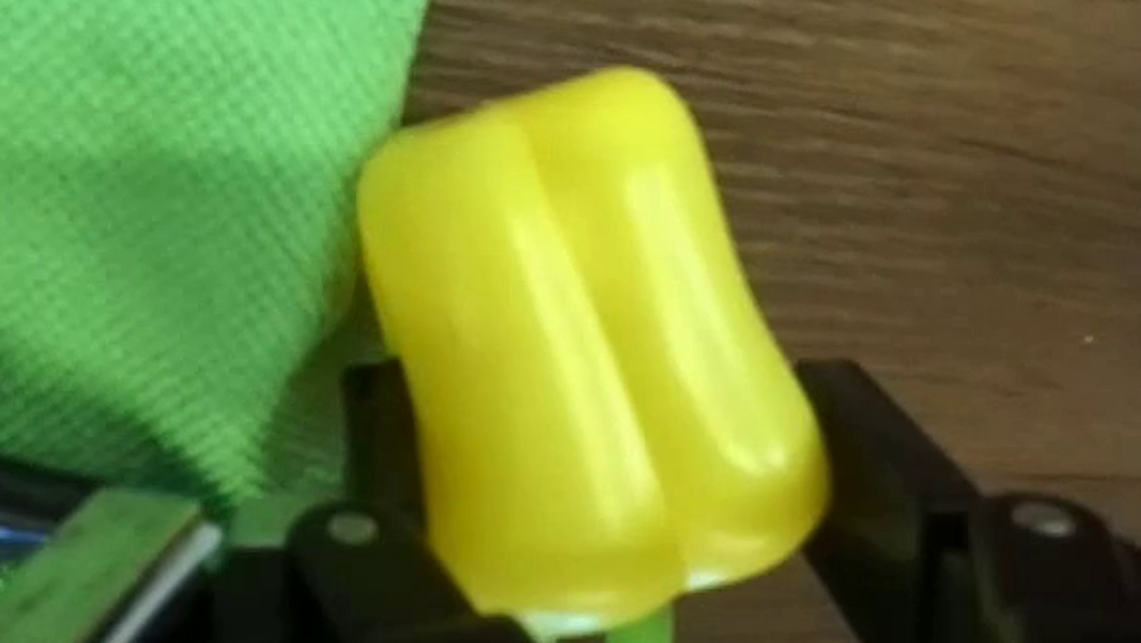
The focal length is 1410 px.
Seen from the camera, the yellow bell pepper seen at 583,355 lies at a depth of 15.0cm.
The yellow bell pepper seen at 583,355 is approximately 4.0cm in width.
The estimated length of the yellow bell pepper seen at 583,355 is 5.9cm.
